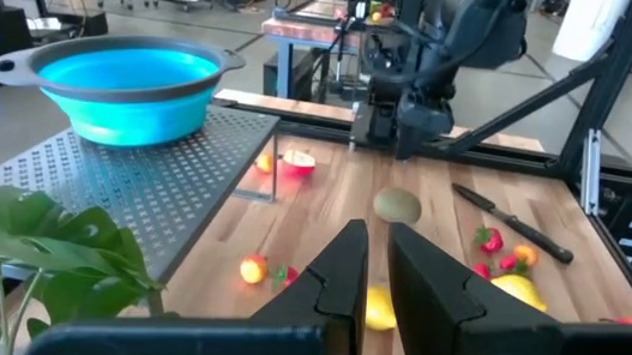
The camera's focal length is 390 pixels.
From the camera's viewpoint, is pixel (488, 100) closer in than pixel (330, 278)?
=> No.
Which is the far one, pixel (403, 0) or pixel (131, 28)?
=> Pixel (131, 28).
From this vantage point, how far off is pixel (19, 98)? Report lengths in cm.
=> 277.4 cm.
